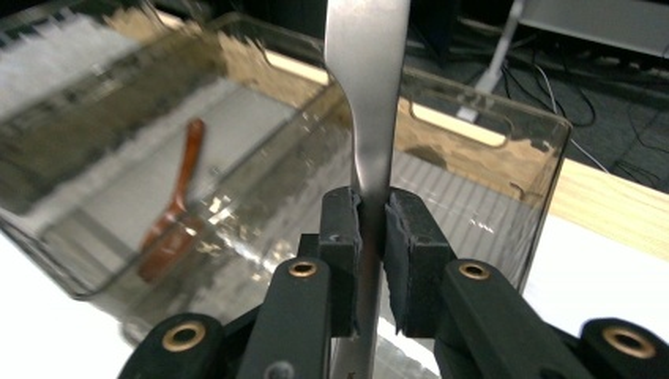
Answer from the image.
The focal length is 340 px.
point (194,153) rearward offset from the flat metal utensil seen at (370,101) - 0.231 m
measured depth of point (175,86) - 0.354 m
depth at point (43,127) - 0.270 m
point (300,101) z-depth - 0.366 m
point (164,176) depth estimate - 0.314 m
